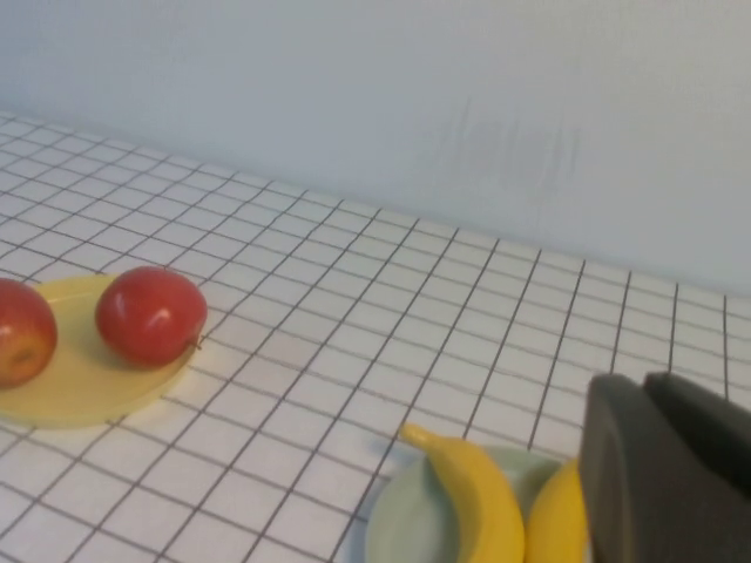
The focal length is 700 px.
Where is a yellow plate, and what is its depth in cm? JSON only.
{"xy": [87, 387], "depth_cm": 54.0}
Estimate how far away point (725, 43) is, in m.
0.617
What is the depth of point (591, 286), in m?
0.727
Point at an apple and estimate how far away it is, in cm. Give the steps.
Location: (27, 319)
Edges: (28, 286), (28, 380)
Size in the image = 380 - 286 = 94 px
Actual size: about 6.9 cm
Depth = focal length * actual size / size in the image = 700 * 6.9 / 94 = 51.4 cm
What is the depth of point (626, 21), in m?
0.637
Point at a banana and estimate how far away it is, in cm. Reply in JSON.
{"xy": [481, 493], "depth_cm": 44.2}
